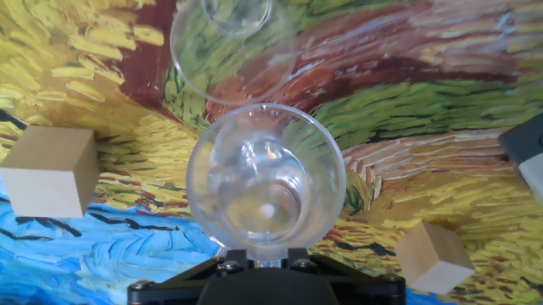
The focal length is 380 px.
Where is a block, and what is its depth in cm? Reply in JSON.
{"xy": [49, 172], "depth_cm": 31.9}
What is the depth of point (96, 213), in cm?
43.9
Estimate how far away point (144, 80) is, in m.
0.338
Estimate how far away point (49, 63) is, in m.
0.323
